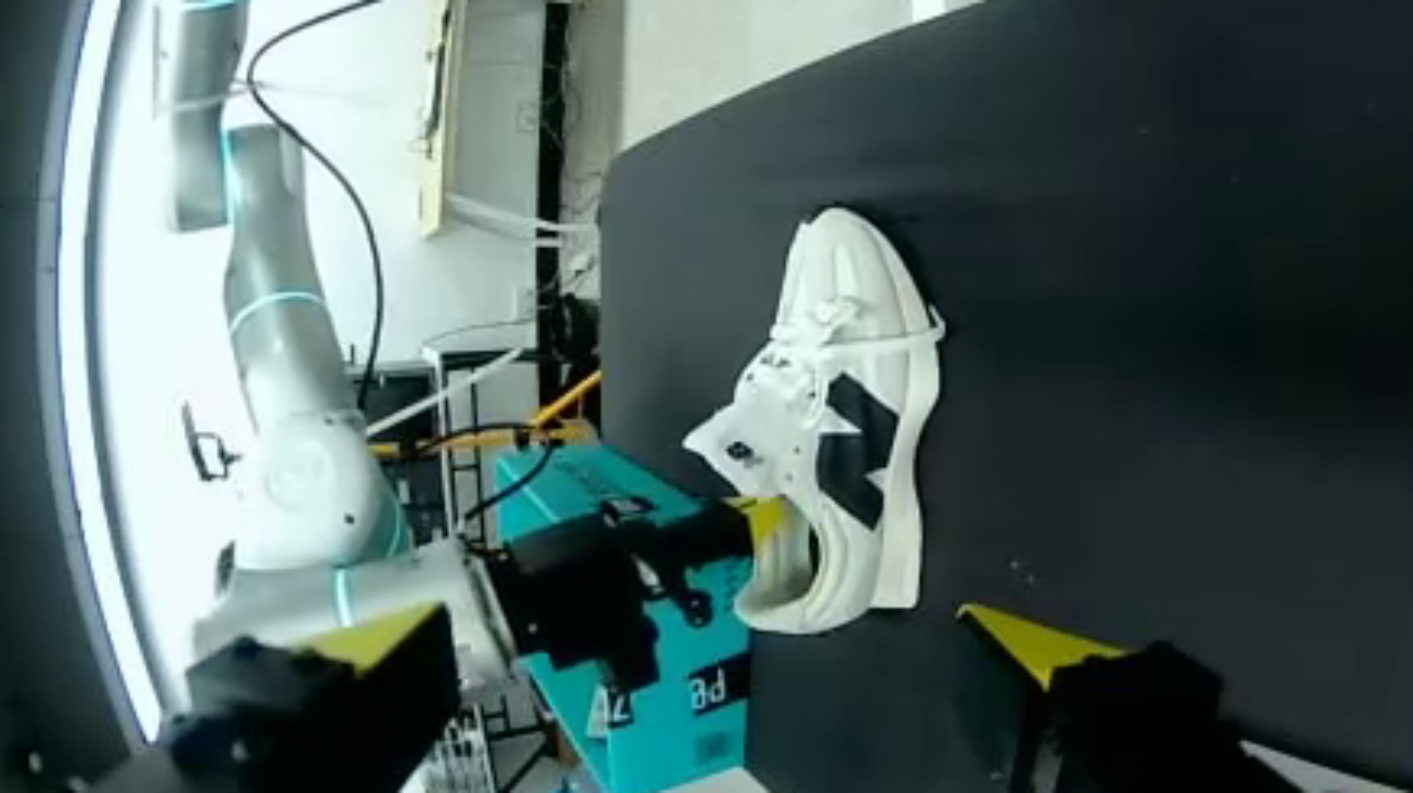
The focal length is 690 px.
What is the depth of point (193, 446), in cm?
199.3
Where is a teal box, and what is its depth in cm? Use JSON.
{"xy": [674, 732], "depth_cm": 61.7}
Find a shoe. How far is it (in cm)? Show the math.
Pixel: (820, 427)
Edge pixels: (791, 633), (831, 209)
Apparent size = sqrt((831 - 791)^2 + (633 - 209)^2) = 426 px
True size ≈ 28.0 cm
Depth = focal length * true size / apparent size = 690 * 28.0 / 426 = 45.4 cm
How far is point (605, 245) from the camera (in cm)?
91.8
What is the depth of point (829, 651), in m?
0.54
